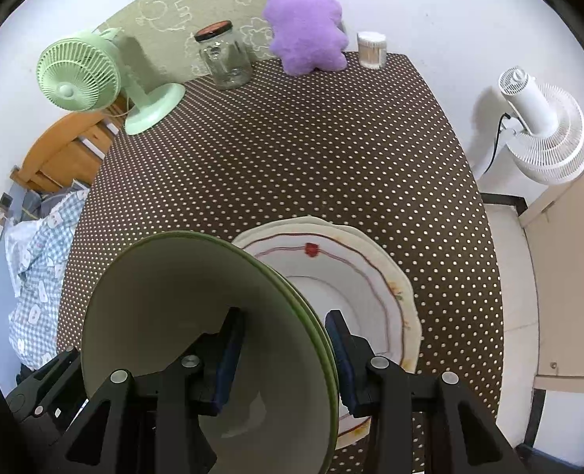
Prompt: Estimate how far from the lens point 294,398 is.
[1] 2.0 cm
[2] 1.0 cm
[3] 8.9 cm
[4] 4.2 cm
Response: [3]

Prompt: Is point 133,273 nearer to the point the photo was taken from than point 377,324?
[1] No
[2] Yes
Response: [2]

Prompt: From the camera, how far is point 78,297?
[1] 15.3 cm
[2] 8.1 cm
[3] 29.0 cm
[4] 4.3 cm
Response: [3]

Prompt: Does the gap between the lens and point 431,437 exceed 3 cm?
[1] No
[2] Yes
Response: [2]

Prompt: Tell me how far it is between point 252,276 and point 431,437.
[1] 8.5 cm
[2] 5.5 cm
[3] 3.5 cm
Response: [1]

